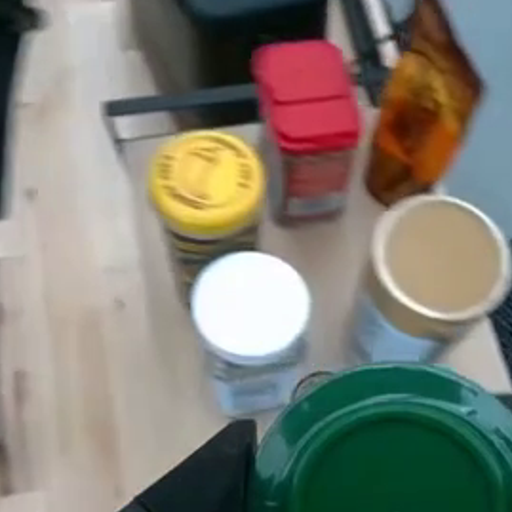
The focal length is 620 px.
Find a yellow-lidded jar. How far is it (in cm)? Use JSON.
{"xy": [206, 168], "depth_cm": 26.2}
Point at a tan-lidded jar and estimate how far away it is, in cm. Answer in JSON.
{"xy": [438, 271], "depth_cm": 25.5}
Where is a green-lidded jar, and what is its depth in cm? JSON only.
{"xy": [396, 493], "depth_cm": 8.7}
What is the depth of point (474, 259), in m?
0.258
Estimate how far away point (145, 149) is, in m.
0.544
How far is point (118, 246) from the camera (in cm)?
52.2
